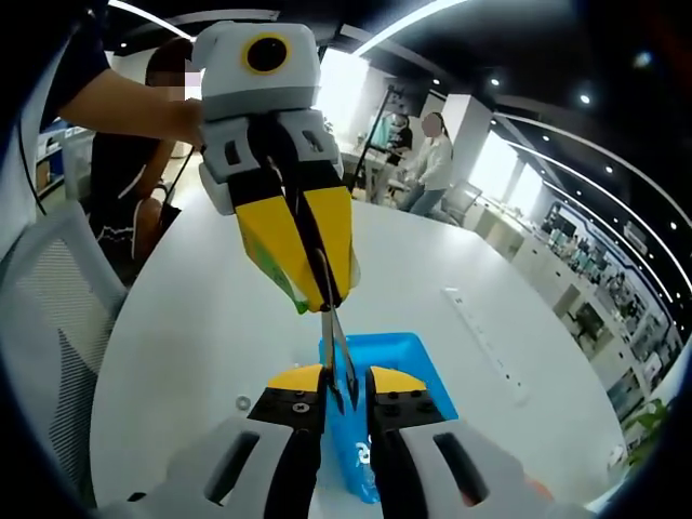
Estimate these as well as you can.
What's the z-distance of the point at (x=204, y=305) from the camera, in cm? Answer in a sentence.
The distance from the camera to the point at (x=204, y=305) is 25.7 cm.
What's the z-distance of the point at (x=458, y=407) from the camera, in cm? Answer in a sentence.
The distance from the camera to the point at (x=458, y=407) is 24.0 cm.
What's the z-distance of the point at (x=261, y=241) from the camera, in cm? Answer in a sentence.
The distance from the camera to the point at (x=261, y=241) is 8.3 cm.
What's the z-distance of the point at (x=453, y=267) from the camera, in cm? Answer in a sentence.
The distance from the camera to the point at (x=453, y=267) is 59.4 cm.
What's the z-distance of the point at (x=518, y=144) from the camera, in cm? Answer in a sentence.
The distance from the camera to the point at (x=518, y=144) is 341.9 cm.
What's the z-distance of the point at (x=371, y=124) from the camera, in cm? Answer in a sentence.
The distance from the camera to the point at (x=371, y=124) is 170.3 cm.
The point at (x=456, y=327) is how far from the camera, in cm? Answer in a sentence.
The point at (x=456, y=327) is at a depth of 38.3 cm.
